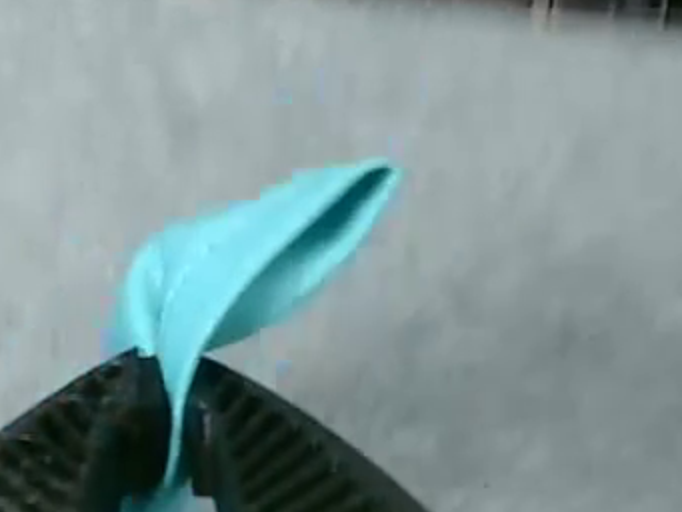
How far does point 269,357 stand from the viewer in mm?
329

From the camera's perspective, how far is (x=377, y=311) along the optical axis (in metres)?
0.33

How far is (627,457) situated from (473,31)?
17.2 centimetres

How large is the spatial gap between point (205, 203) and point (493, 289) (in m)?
0.11

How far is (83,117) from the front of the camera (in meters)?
0.38

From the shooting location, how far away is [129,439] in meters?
0.12

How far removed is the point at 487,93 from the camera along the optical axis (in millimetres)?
363

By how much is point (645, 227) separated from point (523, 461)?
0.09 m

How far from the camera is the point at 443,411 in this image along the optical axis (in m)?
0.32

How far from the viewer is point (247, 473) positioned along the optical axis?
0.350 feet

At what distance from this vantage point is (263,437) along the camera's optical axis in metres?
0.11

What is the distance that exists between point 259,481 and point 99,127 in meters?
0.29

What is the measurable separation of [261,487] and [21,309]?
267 millimetres

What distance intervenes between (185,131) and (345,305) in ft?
0.33

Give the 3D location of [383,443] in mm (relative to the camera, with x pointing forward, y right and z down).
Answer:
(315, 14, 63)

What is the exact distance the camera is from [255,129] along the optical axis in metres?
0.37

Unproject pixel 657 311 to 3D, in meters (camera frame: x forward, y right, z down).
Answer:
(0.325, 0.105, 0.018)

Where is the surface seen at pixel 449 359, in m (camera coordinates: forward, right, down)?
(0.324, 0.037, 0.035)
